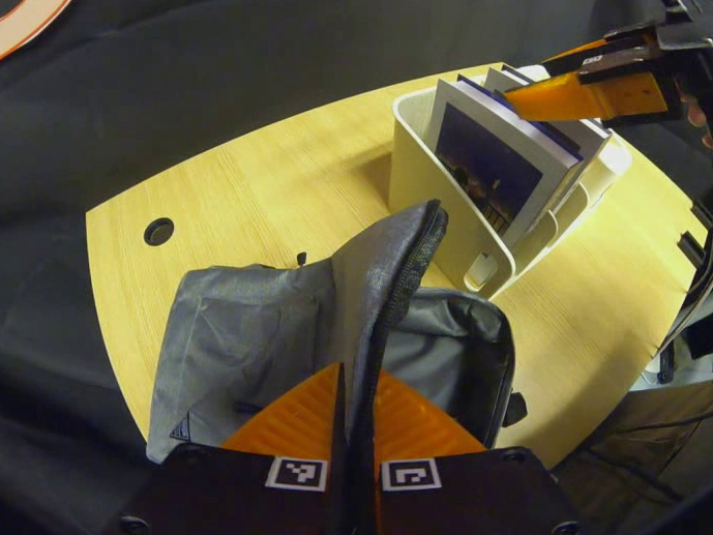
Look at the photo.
[request] Depth-wise, the surface at (275, 264) or the surface at (556, 175): which comes first?
A: the surface at (556, 175) B: the surface at (275, 264)
[reply] A: the surface at (556, 175)
[request] In this picture, how far from the camera is the surface at (192, 187)?
A: 50.2 cm B: 84.7 cm C: 142.9 cm
[reply] A: 50.2 cm
[request] Which is more close to camera, the surface at (339, 215) or the surface at (260, 303)?
A: the surface at (339, 215) B: the surface at (260, 303)
[reply] B: the surface at (260, 303)
[request] If you measured straight from the surface at (275, 264) to the surface at (556, 175) with a ruler, what would you get?
A: 10.3 cm B: 65.4 cm C: 19.1 cm D: 35.3 cm
[reply] D: 35.3 cm
[request] Compute the depth of the surface at (461, 40) in camera coordinates.
A: 124.3 cm B: 270.7 cm C: 26.2 cm D: 57.1 cm
[reply] D: 57.1 cm
[request] What's the depth of the surface at (489, 123) in this frame?
A: 25.6 cm B: 52.2 cm
[reply] A: 25.6 cm
[request] What's the spatial distance between the surface at (461, 40) and the surface at (192, 187)?
A: 69.5 cm B: 112.7 cm C: 182.9 cm
[reply] A: 69.5 cm
[request] How much is the distance from the surface at (489, 123) to the surface at (339, 215)?
A: 8.4 cm B: 15.1 cm C: 4.6 cm D: 27.2 cm
[reply] D: 27.2 cm
